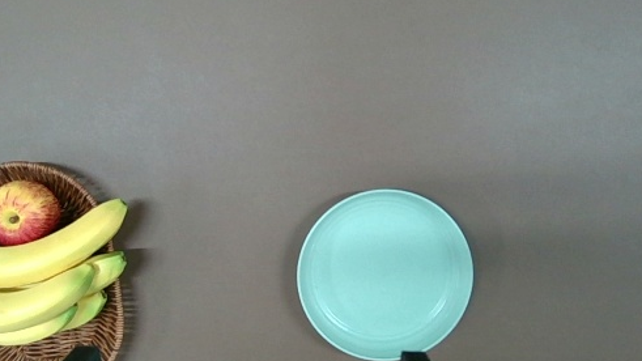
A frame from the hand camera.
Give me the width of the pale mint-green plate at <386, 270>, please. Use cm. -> about 20.0 centimetres
